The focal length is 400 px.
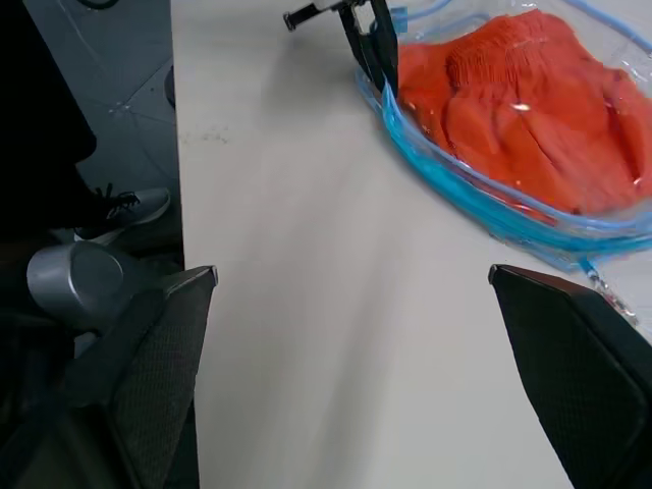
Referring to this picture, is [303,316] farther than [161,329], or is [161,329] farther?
[303,316]

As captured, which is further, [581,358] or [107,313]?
[107,313]

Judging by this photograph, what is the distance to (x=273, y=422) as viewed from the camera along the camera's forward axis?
0.21 metres

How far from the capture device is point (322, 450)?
202 mm

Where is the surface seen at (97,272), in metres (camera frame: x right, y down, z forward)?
(-0.213, 0.027, 0.380)

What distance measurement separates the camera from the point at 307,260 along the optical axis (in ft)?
0.85

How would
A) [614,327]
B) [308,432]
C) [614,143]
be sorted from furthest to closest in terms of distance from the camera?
1. [614,143]
2. [308,432]
3. [614,327]

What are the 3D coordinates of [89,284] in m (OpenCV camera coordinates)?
(-0.213, 0.037, 0.367)

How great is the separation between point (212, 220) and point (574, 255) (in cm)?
23.9

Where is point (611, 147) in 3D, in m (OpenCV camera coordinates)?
(0.207, -0.069, 0.283)

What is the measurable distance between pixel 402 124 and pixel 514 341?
9.10 inches

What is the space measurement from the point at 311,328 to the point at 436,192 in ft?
0.43

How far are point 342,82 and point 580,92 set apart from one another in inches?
7.32

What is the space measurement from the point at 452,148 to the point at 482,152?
20 millimetres

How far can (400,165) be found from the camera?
300 millimetres

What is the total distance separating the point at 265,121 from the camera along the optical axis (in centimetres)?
33.1

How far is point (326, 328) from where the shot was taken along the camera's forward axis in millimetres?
237

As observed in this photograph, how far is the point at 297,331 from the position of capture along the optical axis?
0.774ft

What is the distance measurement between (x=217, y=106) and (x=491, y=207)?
236 millimetres

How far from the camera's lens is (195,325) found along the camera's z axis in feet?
0.28

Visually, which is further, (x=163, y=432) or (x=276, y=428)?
(x=276, y=428)

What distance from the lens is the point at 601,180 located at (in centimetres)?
27.0

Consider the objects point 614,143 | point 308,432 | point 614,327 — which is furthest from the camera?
point 614,143
